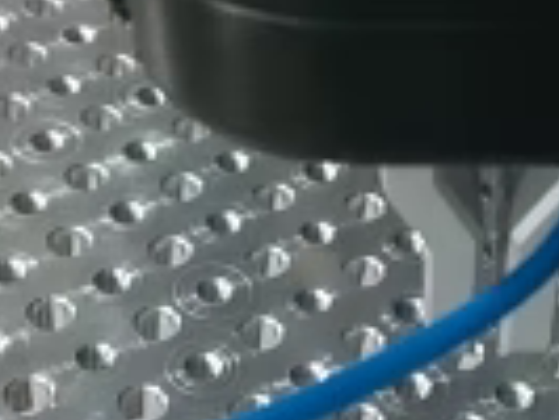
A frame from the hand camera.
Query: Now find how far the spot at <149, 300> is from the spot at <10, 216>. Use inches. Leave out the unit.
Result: 1.4
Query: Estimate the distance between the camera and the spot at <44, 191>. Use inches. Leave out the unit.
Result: 10.8
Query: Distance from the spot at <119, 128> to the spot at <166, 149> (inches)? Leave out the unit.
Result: 0.5
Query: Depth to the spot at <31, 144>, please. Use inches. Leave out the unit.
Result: 11.2
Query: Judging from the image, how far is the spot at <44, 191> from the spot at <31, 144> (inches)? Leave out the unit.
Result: 0.6
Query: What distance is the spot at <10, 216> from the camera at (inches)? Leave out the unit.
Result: 10.6
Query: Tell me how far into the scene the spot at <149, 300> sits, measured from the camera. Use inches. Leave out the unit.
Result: 10.0
